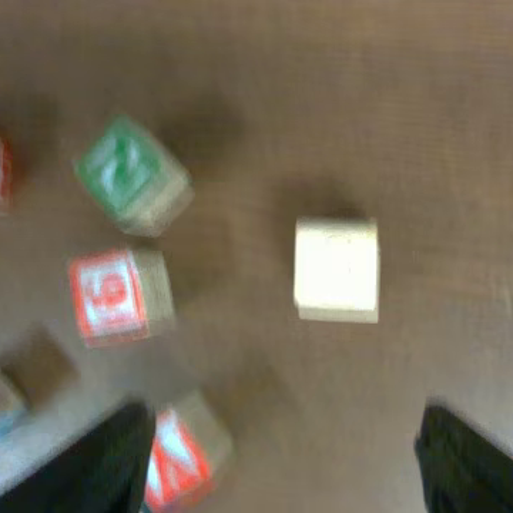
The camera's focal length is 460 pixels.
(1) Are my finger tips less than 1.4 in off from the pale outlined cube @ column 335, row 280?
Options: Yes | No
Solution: No
